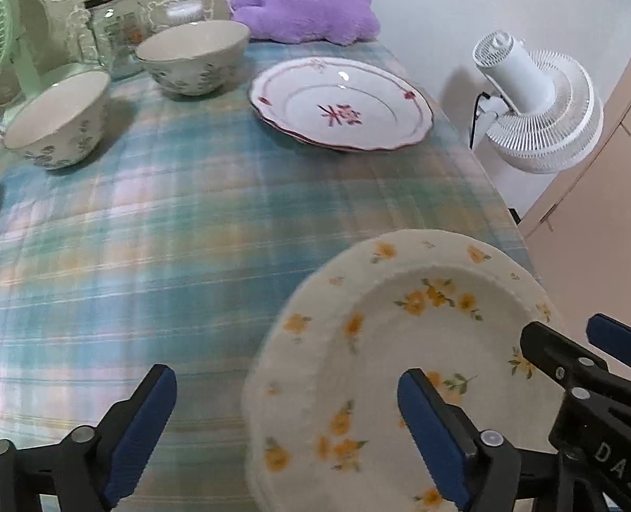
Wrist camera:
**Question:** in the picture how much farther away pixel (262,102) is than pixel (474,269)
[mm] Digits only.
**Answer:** 85

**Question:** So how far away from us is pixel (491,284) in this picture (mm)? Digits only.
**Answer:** 181

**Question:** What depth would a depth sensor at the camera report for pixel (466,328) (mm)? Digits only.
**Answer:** 186

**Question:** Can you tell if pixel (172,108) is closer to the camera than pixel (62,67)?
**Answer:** yes

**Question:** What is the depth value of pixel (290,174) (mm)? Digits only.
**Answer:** 264

